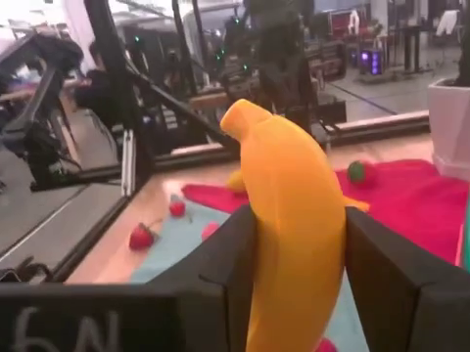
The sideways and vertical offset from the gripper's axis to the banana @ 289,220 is 3 millimeters left and 11 millimeters up.
